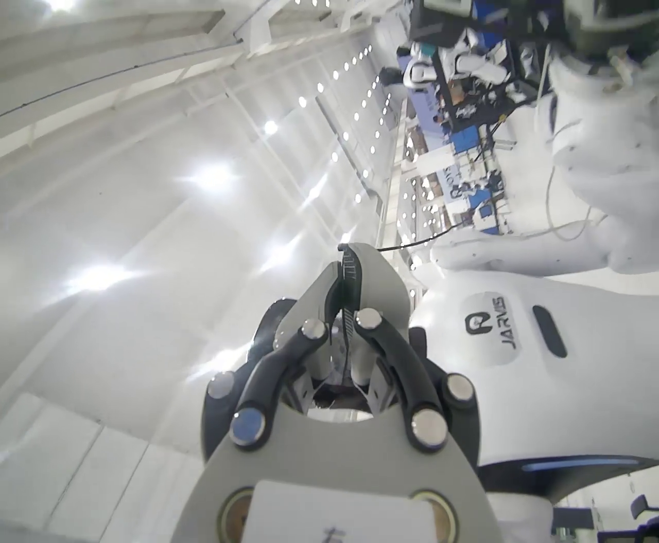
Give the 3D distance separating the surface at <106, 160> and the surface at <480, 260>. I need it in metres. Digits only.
3.95
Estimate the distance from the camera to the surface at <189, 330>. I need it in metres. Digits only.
3.11
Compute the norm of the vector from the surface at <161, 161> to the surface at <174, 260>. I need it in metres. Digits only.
1.34
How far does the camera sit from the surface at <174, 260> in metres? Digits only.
3.10
